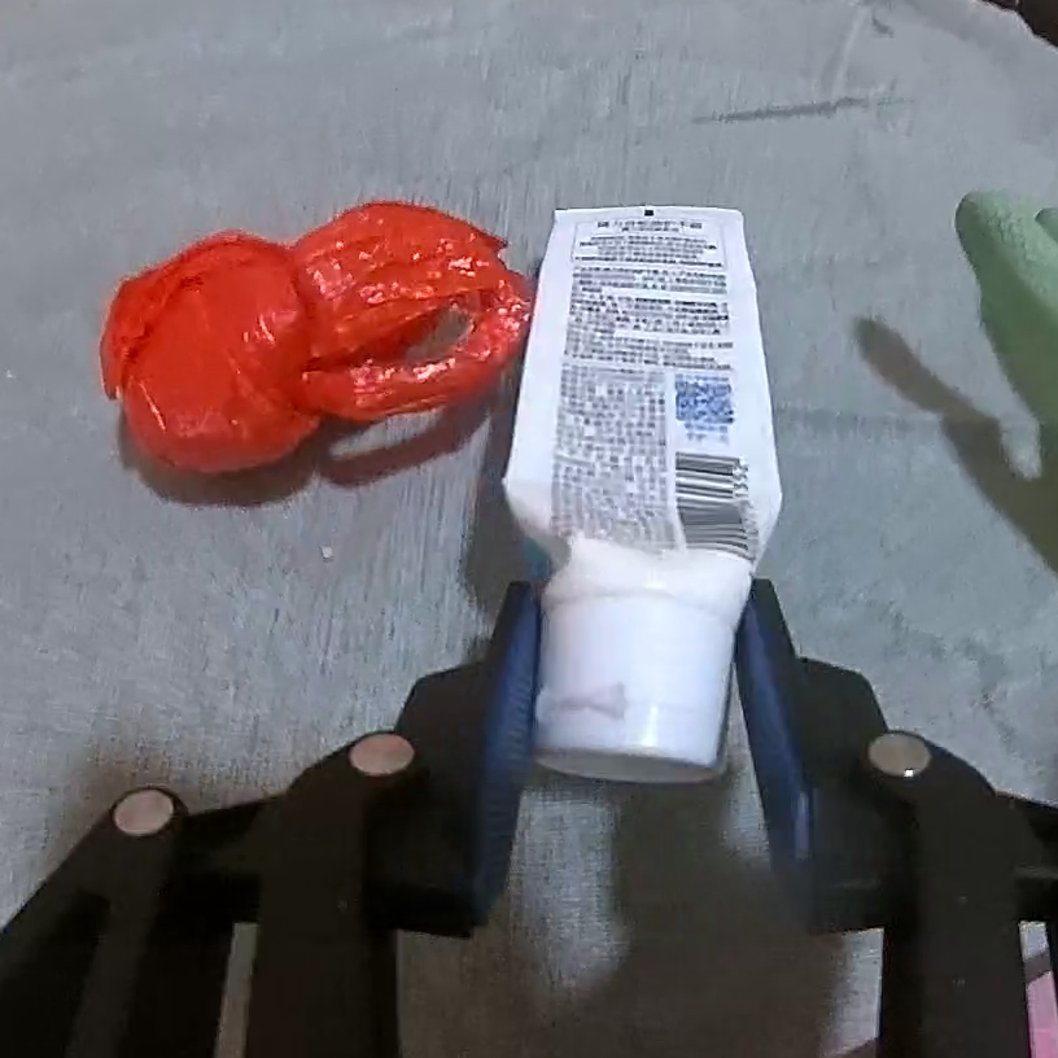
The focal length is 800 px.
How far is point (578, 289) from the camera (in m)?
0.162
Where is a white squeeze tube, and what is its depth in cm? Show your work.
Pixel: (645, 462)
Edges: (506, 493), (779, 493)
Size in the image = 779 − 506 = 273 px
Physical size ≈ 4.4 cm
Depth = focal length × physical size ÷ size in the image = 800 × 4.4 ÷ 273 = 12.9 cm
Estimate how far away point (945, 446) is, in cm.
18.2
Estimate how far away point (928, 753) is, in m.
0.077
